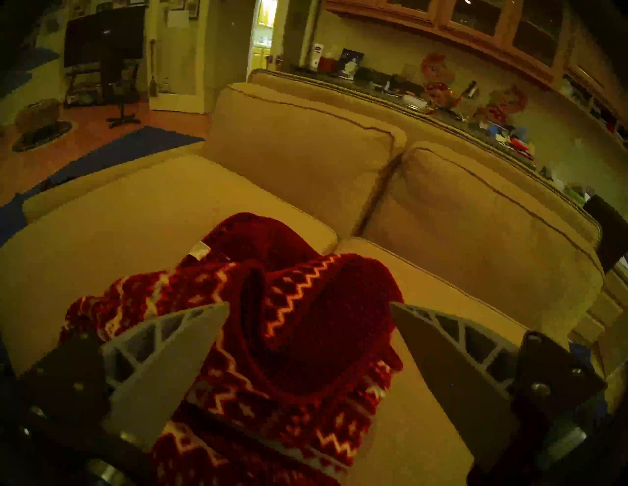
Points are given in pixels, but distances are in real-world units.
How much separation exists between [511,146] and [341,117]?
1.216 m

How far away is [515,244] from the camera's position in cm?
47.0

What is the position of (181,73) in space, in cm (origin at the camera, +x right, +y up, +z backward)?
(-171.4, 224.9, -282.2)

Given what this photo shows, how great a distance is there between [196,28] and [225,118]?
117.54 inches

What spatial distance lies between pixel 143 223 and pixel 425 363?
54.7cm

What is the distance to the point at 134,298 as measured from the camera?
7.14 inches

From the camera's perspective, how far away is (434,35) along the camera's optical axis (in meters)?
1.335

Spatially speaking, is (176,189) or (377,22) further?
(377,22)

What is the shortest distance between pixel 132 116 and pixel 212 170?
10.004 ft

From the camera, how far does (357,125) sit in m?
0.603

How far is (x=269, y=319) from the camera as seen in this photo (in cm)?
17.9

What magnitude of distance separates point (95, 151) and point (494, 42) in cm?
327.8

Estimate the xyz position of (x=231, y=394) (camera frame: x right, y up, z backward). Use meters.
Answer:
(-0.059, -0.117, -0.169)

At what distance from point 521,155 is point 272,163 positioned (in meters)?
1.332

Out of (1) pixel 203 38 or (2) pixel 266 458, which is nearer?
(2) pixel 266 458

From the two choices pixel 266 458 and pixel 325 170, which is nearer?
pixel 266 458

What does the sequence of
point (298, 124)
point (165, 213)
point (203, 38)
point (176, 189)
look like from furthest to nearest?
point (203, 38) → point (298, 124) → point (176, 189) → point (165, 213)

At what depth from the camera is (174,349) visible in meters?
0.072

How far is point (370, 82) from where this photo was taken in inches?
68.05

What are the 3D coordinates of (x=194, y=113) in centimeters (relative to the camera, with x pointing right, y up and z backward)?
(-159.1, 176.2, -308.0)

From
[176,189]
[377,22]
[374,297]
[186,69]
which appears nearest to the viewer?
[374,297]

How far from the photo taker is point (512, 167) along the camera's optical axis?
1.972 ft

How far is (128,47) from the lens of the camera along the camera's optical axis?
2.646m
